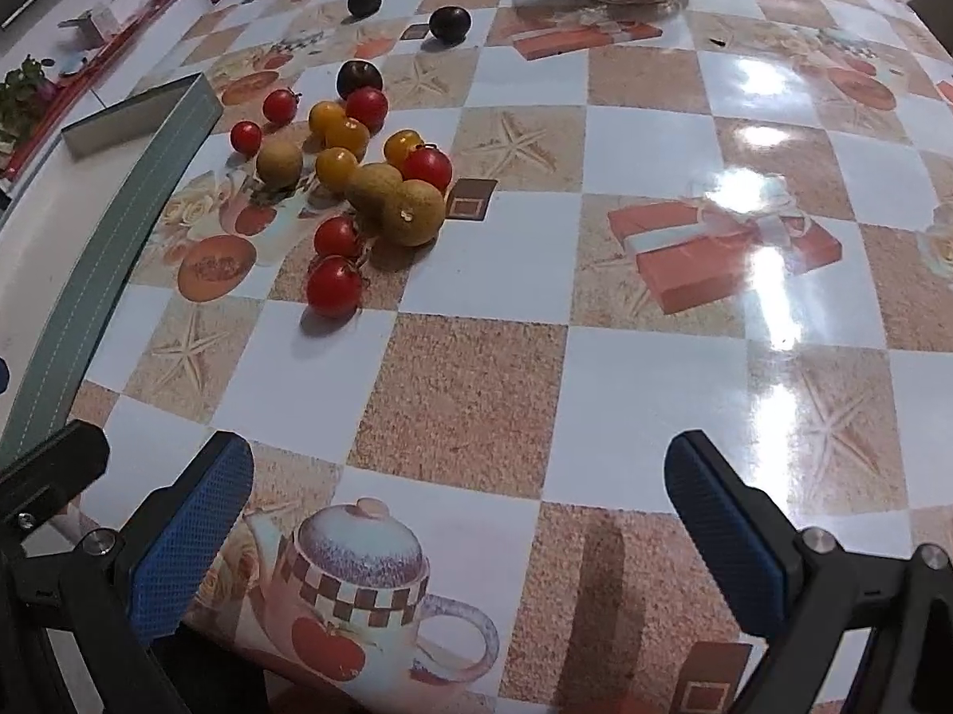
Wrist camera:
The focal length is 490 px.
To get to the spot where the brown-yellow fruit at [280, 157] is, the tomato at [333, 287] should go, by the camera's axes, 0.043 metres left, 0.068 metres up and 0.048 metres forward.
Seen from the camera, the offset of the tan round fruit at [413, 208] from the tomato at [333, 287] is 0.030 metres right, 0.031 metres up and 0.005 metres forward.
